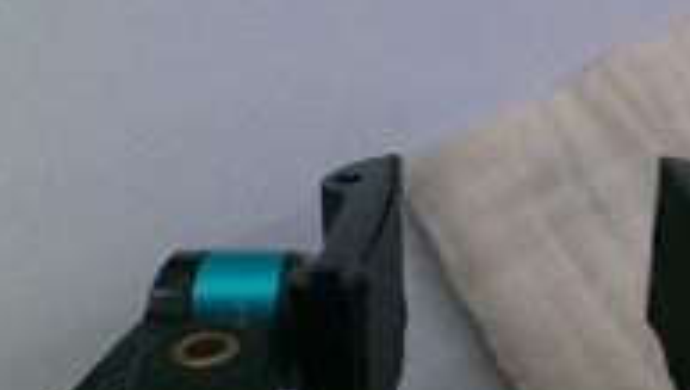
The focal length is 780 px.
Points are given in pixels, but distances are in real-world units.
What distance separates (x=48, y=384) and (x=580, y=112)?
0.330 feet

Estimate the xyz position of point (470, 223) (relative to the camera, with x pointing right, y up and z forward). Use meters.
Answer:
(0.022, -0.005, 0.132)

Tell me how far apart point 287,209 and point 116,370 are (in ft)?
0.19

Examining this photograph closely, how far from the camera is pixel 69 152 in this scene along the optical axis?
5.31 inches

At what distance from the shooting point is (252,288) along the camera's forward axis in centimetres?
8.2

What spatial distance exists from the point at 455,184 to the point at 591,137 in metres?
0.03

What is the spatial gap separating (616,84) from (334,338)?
0.10m

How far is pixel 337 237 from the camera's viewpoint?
0.270 feet

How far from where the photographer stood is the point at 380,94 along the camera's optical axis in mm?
144

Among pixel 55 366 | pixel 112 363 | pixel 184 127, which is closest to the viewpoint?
pixel 112 363

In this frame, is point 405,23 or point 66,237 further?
point 405,23

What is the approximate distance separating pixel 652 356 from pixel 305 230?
0.06 meters

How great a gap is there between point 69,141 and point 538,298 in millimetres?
82

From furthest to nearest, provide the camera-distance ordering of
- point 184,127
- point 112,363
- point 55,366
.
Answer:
point 184,127
point 55,366
point 112,363

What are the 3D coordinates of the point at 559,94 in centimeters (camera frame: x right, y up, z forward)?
(4.2, 1.9, 14.6)

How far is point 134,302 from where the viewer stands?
0.404 ft

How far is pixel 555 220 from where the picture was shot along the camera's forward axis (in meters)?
0.13

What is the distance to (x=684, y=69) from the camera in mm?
151

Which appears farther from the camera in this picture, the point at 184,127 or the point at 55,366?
the point at 184,127

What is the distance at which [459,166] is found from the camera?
137 mm

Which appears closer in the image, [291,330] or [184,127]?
[291,330]

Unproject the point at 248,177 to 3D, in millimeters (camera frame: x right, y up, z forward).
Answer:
(-16, 3, 134)

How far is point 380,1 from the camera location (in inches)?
6.07
